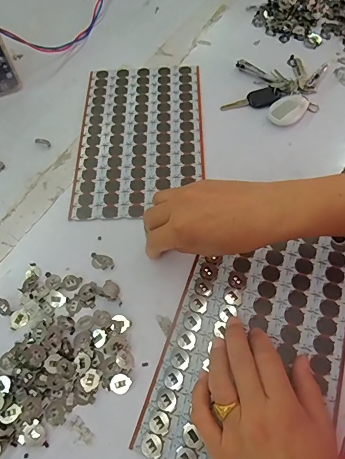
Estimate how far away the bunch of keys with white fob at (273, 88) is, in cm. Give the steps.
Edge pixels: (236, 66), (317, 86)
Physical size ≈ 11.2 cm
Apparent size = √((317 - 236)² + (86 - 66)²) = 83 px
Focal length ≈ 370 px
Distance from the camera = focal length · physical size / apparent size = 370 · 11.2 / 83 = 49.9 cm
